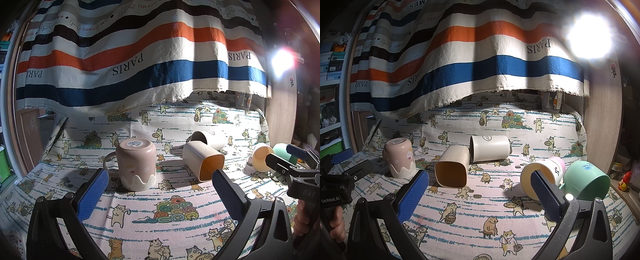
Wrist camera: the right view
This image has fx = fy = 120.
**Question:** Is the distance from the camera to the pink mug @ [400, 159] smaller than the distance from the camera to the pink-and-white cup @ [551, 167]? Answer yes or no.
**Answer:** No

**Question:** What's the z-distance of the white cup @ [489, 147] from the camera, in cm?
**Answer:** 34.3 centimetres

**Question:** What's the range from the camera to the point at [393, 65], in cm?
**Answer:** 40.6 centimetres

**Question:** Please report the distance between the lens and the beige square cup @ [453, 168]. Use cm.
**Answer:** 24.2 centimetres

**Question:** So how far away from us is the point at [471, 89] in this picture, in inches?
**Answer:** 14.7 inches

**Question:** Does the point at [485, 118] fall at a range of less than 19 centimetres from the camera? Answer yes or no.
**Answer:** No

